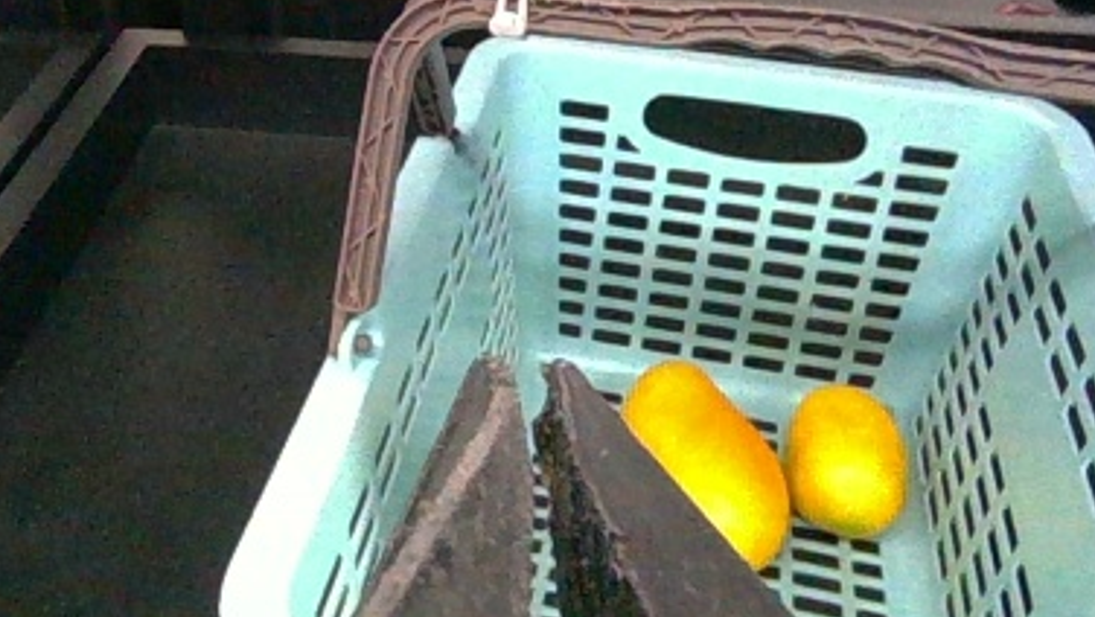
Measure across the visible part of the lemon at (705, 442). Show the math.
True span ≈ 9.8 cm
Endpoints: (644, 373), (786, 535)
Apparent span = √((786 − 644)² + (535 − 373)²) = 215 px
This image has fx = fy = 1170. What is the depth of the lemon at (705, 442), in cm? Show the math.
Distance from the camera = focal length × true span ÷ apparent span = 1170 × 9.8 ÷ 215 = 53.3 cm
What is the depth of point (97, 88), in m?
0.834
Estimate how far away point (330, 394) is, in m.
0.395
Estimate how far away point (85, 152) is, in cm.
78.4
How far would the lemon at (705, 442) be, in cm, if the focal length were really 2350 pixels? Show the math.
Distance from the camera = focal length × true span ÷ apparent span = 2350 × 9.8 ÷ 215 = 107.1 cm
